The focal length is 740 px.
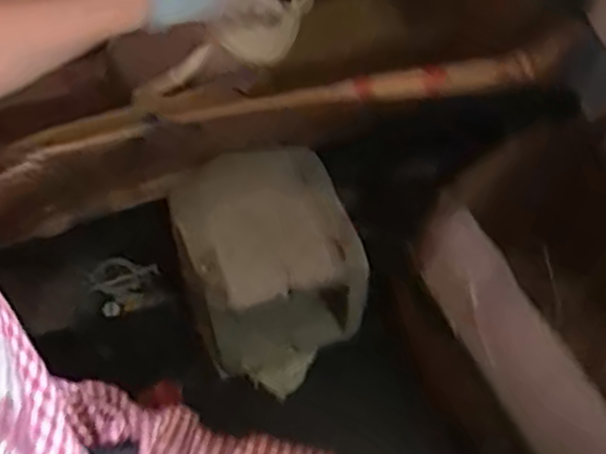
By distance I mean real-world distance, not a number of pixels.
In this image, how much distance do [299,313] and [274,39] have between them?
40.7 centimetres

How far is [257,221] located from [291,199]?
4.8 cm

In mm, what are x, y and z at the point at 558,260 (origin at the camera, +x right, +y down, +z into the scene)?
(350, 46, 991)

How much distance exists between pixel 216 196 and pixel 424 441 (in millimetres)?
427

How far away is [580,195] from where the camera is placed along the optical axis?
0.924 m

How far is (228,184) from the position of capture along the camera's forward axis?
89.2 cm

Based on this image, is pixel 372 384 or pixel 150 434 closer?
pixel 150 434

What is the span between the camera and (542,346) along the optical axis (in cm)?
66.0

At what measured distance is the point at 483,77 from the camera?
2.418 ft

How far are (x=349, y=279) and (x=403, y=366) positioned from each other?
23.2 cm

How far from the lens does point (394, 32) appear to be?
88.2cm

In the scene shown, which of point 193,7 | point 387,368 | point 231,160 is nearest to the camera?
point 193,7

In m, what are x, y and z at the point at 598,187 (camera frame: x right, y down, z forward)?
(0.371, -0.050, 0.907)

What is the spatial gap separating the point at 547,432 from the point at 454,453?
29.4cm

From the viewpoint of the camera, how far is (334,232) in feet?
2.738

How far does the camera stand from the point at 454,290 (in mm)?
733

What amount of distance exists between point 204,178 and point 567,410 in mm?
491

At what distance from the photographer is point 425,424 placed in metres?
0.979

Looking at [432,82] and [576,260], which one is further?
[576,260]

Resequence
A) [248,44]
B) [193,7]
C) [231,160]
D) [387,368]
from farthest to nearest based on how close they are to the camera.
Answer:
[387,368] → [231,160] → [248,44] → [193,7]

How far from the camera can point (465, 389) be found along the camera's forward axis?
0.966m

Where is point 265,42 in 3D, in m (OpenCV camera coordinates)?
(-0.036, -0.178, 0.715)

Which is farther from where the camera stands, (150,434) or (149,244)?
(149,244)
